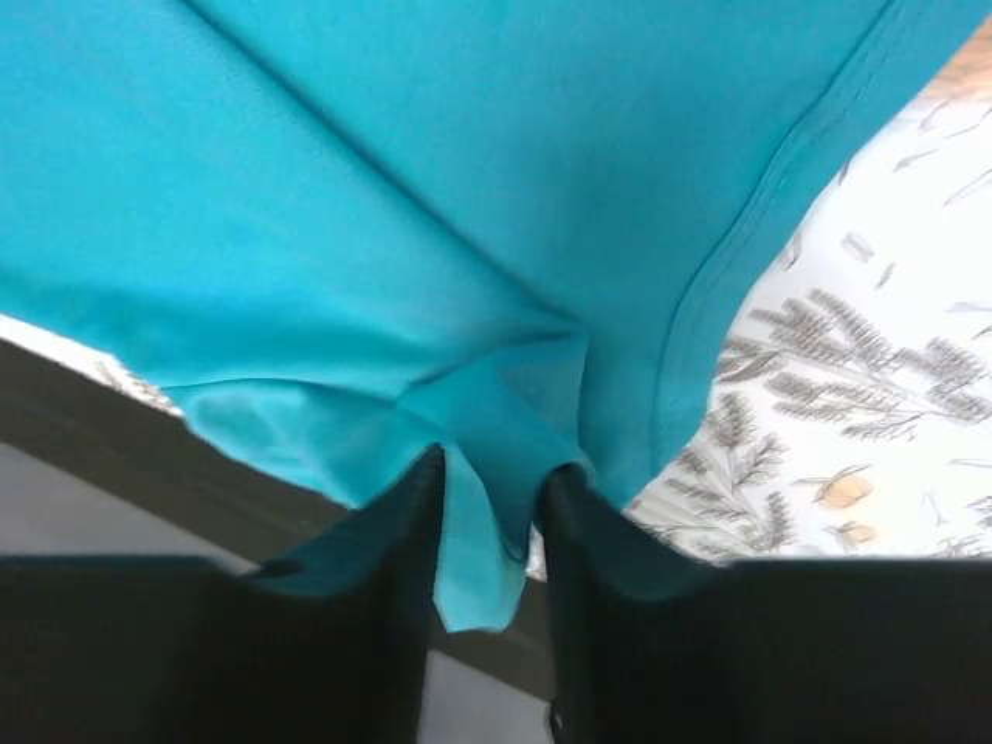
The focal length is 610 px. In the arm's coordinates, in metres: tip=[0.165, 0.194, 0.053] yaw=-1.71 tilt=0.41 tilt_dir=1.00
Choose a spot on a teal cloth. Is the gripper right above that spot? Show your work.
Teal cloth: pixel (380, 228)
Spot straight below the gripper: (496, 447)
Error right in the image ~ -0.046 m
Error up in the image ~ 0.037 m
Image right, in the arm's axes = (cos(yaw), sin(yaw)) = (cos(-1.71), sin(-1.71)) = (-0.139, -0.990)
Image up, in the arm's axes = (-sin(yaw), cos(yaw)) = (0.990, -0.139)
Move = error right * image right + error up * image up = -0.046 * (-0.139, -0.990) + 0.037 * (0.990, -0.139) = (0.043, 0.040) m
Target = tip + move = (0.165, 0.194) + (0.043, 0.040) = (0.208, 0.234) m
Length of the move = sqrt(0.043**2 + 0.040**2) = 0.059 m
Lined up (within 0.02 m)? 0.059 >= 0.02, so no
